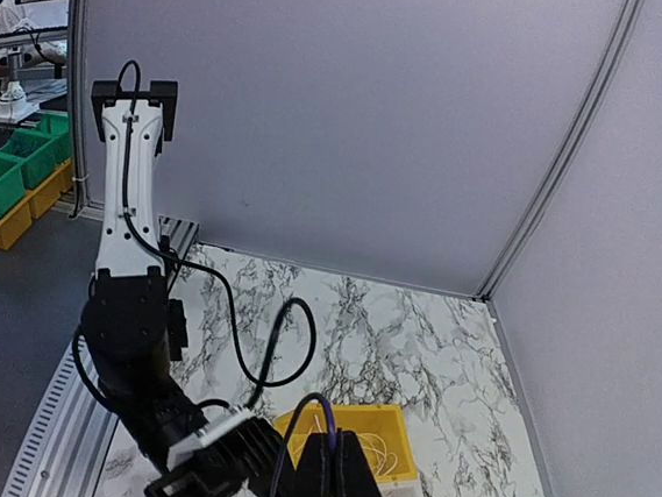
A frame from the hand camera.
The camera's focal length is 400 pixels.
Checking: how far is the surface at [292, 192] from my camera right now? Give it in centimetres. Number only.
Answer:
84.2
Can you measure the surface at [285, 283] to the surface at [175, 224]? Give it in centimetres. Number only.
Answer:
29.7
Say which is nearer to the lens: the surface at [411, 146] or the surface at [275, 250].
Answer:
surface at [411, 146]
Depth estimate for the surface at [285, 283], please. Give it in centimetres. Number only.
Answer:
81.6
